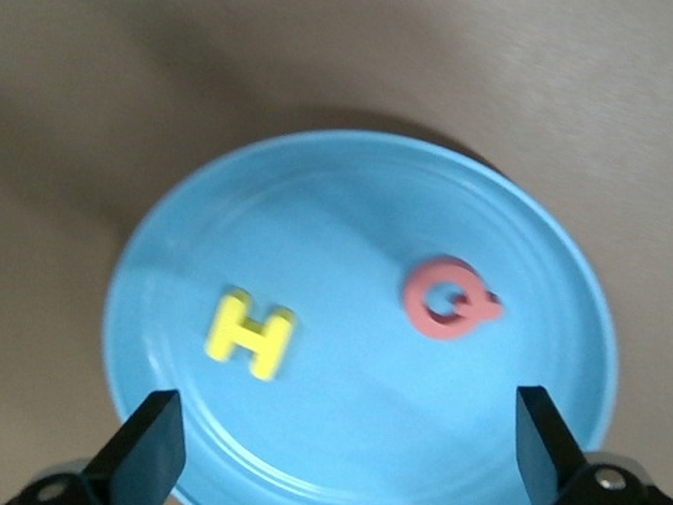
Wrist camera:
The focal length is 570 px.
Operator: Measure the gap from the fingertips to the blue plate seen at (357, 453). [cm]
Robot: 10.5
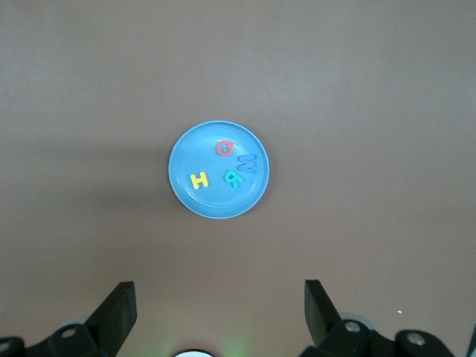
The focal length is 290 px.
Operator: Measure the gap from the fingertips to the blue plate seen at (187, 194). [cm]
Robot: 43.7
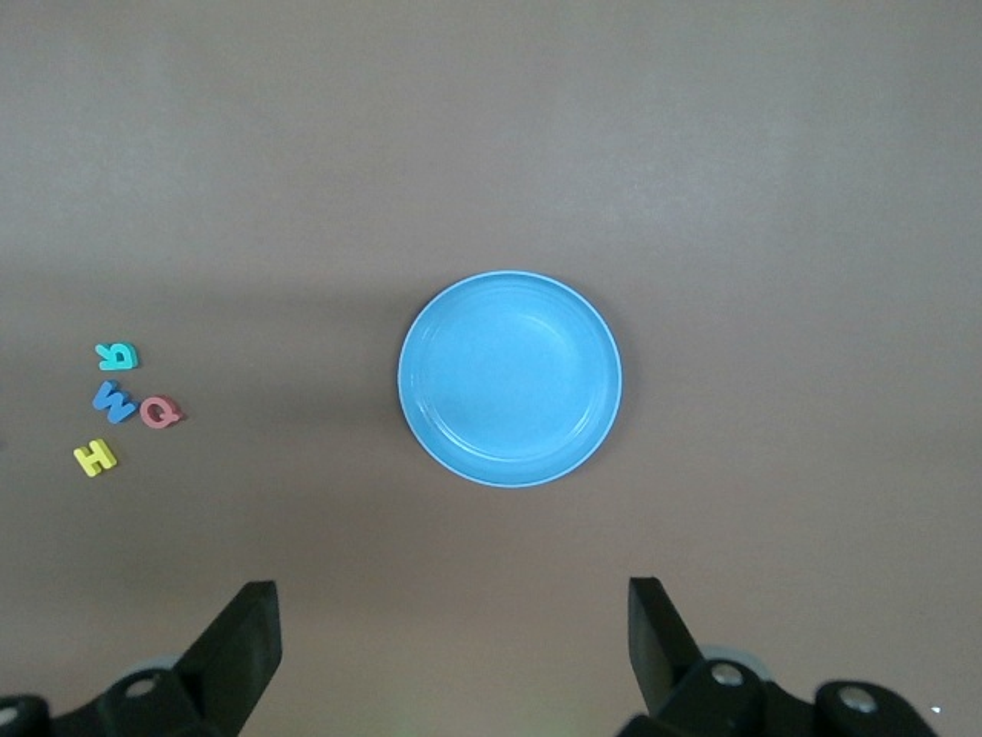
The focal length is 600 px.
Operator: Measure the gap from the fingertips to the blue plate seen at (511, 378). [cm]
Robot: 38.5
